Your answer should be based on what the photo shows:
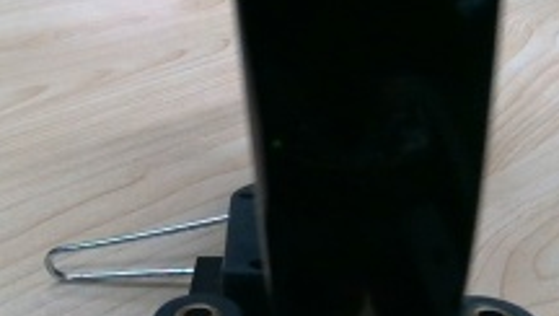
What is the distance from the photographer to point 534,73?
13.86 inches

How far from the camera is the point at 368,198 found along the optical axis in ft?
0.172

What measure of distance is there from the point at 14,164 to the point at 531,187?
0.707ft

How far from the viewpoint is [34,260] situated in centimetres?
17.8

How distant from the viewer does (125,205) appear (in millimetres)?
206

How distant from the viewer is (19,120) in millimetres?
248

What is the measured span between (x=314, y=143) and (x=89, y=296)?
0.140 metres

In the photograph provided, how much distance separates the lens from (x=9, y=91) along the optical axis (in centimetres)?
26.9

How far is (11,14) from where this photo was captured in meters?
0.351

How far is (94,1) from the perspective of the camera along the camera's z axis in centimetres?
38.7

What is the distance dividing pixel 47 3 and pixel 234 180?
22.9cm

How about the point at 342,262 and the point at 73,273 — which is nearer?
the point at 342,262

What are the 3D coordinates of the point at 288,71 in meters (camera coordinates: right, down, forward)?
(0.001, -0.007, 0.046)

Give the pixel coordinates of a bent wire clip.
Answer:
[130, 252]

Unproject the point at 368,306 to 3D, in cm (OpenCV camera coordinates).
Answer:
(1.0, 1.6, 6.0)

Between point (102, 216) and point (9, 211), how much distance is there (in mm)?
33

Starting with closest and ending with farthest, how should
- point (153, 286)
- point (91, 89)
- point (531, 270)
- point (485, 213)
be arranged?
point (153, 286) < point (531, 270) < point (485, 213) < point (91, 89)

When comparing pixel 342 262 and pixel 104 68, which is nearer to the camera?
pixel 342 262
